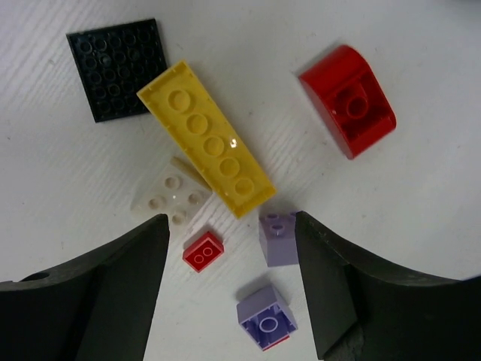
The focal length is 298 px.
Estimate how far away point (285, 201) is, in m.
0.204
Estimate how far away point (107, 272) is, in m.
0.083
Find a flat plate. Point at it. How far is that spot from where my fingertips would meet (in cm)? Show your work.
Where the fingertips would meet: pixel (231, 221), depth ≈ 14.9 cm
Flat plate: pixel (113, 67), depth ≈ 16.3 cm
Ahead = object depth - fingertip depth = 16.3 - 14.9 = 1.4 cm
Right of the fingertips ≈ -6.6 cm
Down from the fingertips ≈ -8.3 cm
Total distance = √(ahead² + right² + down²) = √(1.4² + (-6.6)² + (-8.3)²) = 10.7 cm
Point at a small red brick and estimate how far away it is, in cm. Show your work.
Pixel: (203, 250)
Opposite edges: (189, 263), (220, 237)
Size in the image = √((220 - 189)² + (263 - 237)²) = 40 px
True size ≈ 2.7 cm
Distance from the camera = focal length × true size / size in the image = 298 × 2.7 / 40 = 20.1 cm
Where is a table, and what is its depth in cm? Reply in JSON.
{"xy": [428, 45], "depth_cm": 18.1}
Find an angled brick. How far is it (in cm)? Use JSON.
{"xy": [168, 199], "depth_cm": 17.4}
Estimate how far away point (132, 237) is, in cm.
11.0
